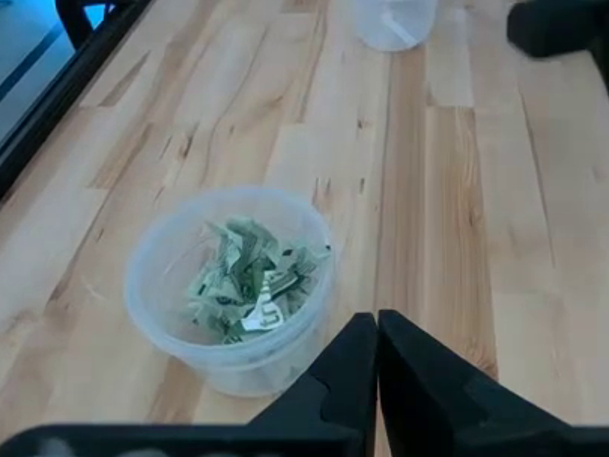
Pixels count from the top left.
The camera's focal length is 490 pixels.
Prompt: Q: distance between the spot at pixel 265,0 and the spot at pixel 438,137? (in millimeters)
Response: 341 mm

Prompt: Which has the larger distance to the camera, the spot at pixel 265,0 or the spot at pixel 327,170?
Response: the spot at pixel 265,0

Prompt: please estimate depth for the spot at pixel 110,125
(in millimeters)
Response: 482 mm

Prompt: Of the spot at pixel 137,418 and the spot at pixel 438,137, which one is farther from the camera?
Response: the spot at pixel 438,137

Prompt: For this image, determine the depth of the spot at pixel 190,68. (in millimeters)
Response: 537 mm

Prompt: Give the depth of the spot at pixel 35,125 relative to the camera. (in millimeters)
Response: 473 mm

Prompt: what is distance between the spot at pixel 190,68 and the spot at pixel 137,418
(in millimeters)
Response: 380 mm

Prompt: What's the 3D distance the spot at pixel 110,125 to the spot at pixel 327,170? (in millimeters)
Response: 224 mm

